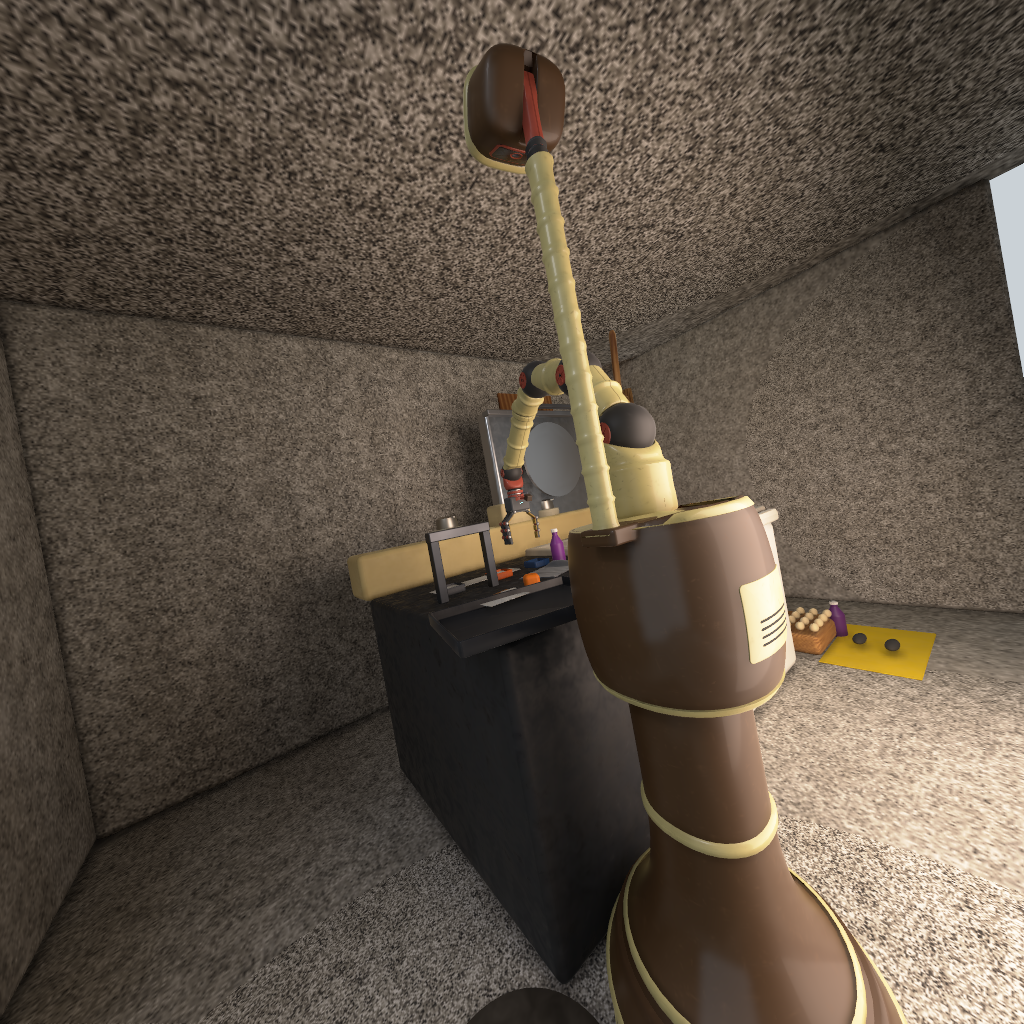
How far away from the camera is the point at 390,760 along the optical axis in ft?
6.274

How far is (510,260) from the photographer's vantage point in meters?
2.065

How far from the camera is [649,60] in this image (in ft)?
3.986

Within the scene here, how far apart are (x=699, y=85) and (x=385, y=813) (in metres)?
3.069

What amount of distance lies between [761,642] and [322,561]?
7.798ft

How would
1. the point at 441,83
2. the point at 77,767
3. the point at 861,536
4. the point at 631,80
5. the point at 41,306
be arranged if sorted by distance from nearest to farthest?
the point at 441,83, the point at 631,80, the point at 77,767, the point at 41,306, the point at 861,536

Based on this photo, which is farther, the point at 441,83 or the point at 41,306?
the point at 41,306

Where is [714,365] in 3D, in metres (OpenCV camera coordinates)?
(1.838, -1.330, 3.336)

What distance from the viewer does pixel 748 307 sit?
120.66 inches

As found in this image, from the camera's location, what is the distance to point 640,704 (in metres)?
0.671

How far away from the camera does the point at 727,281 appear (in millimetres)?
2726

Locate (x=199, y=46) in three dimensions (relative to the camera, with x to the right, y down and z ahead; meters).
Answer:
(-0.843, -1.255, 0.991)

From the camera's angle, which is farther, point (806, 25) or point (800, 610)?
point (800, 610)

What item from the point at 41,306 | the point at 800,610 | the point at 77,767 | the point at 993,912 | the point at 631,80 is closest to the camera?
the point at 993,912

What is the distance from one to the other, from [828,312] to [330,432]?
364.4cm

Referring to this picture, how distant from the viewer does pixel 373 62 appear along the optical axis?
109.1cm

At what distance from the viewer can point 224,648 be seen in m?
2.017

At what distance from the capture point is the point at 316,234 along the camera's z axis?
1.658 meters

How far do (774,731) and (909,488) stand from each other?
2092 mm

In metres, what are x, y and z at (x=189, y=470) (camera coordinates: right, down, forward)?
(-1.761, -0.227, 2.007)

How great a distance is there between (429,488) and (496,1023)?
2470mm

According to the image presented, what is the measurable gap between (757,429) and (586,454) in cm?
325.0
